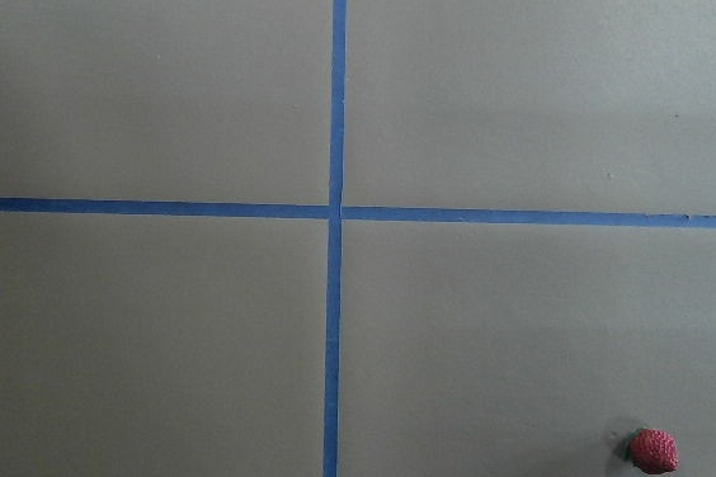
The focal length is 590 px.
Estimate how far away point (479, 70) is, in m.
0.448
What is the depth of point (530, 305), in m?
0.437
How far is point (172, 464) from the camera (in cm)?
41.9
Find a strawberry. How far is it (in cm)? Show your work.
Pixel: (653, 449)
Endpoints: (653, 429), (653, 473)
Span in pixels = 473 - 429 = 44 px
Real span: about 3.0 cm
Distance from the camera = focal length * real span / span in pixels = 590 * 3.0 / 44 = 40.2 cm
